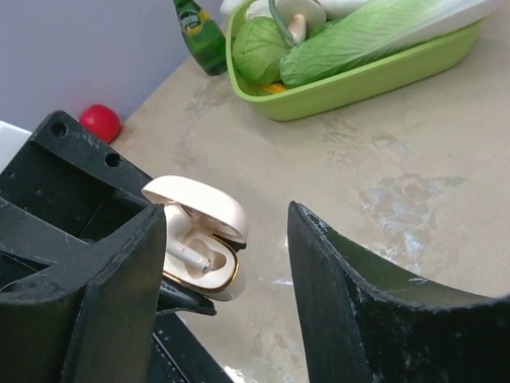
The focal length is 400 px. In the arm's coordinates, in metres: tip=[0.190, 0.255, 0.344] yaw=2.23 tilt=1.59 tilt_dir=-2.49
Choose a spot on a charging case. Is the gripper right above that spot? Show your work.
Charging case: at (219, 217)
Going straight down, the gripper lands at: (232, 220)
Error right in the picture ~ -0.005 m
Error up in the picture ~ 0.001 m
Picture right, in the arm's axes = (cos(yaw), sin(yaw)) = (cos(2.23), sin(2.23)) = (-0.612, 0.790)
Picture up, in the arm's axes = (-sin(yaw), cos(yaw)) = (-0.790, -0.612)
Move = error right * picture right + error up * picture up = -0.005 * (-0.612, 0.790) + 0.001 * (-0.790, -0.612) = (0.002, -0.005) m
Goal = tip + move = (0.190, 0.255) + (0.002, -0.005) = (0.192, 0.250) m
Distance to move = sqrt(0.002**2 + (-0.005)**2) = 0.005 m
Lined up (within 0.02 m)? 0.005 < 0.02, so yes
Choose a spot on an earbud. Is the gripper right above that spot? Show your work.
Earbud: at (178, 222)
Going straight down, the gripper lands at: (232, 220)
Error right in the picture ~ -0.024 m
Error up in the picture ~ 0.005 m
Picture right, in the arm's axes = (cos(yaw), sin(yaw)) = (cos(2.23), sin(2.23)) = (-0.612, 0.790)
Picture up, in the arm's axes = (-sin(yaw), cos(yaw)) = (-0.790, -0.612)
Move = error right * picture right + error up * picture up = -0.024 * (-0.612, 0.790) + 0.005 * (-0.790, -0.612) = (0.011, -0.022) m
Goal = tip + move = (0.190, 0.255) + (0.011, -0.022) = (0.201, 0.233) m
Distance to move = sqrt(0.011**2 + (-0.022)**2) = 0.025 m
Lined up (within 0.02 m)? 0.025 >= 0.02, so no
